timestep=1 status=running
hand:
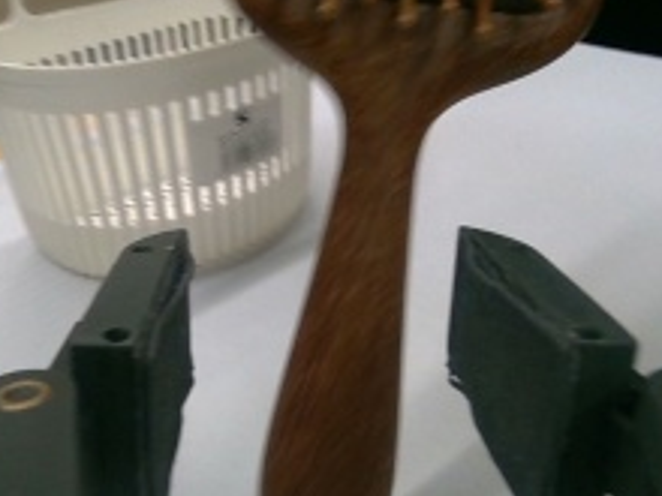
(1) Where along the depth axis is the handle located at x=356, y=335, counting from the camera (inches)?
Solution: Around 5.2 inches
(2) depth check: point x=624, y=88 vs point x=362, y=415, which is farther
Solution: Point x=624, y=88
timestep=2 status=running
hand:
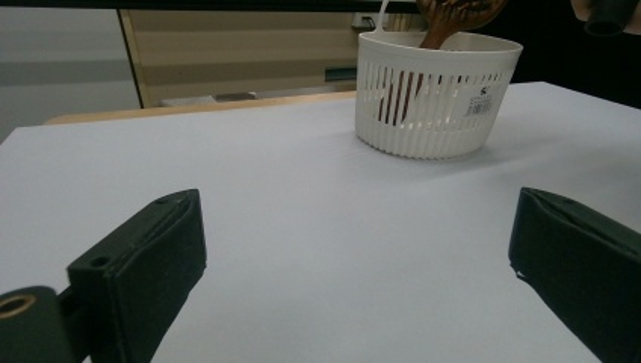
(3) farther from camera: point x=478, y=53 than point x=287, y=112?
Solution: No
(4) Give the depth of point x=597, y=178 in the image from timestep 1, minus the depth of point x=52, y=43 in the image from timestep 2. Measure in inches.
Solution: -27.8 inches
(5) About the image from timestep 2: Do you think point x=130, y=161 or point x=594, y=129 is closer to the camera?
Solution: Point x=130, y=161
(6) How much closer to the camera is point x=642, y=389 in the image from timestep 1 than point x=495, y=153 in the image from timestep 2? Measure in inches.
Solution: 10.6 inches
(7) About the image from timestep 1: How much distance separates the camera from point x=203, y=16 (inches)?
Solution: Around 13.8 inches
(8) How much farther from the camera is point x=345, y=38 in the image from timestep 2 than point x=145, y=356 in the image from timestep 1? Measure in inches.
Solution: 56.9 inches
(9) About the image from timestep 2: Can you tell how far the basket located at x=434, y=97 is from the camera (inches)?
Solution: Around 11.1 inches
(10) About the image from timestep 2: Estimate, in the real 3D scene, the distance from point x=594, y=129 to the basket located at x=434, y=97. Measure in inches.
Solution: Around 11.2 inches
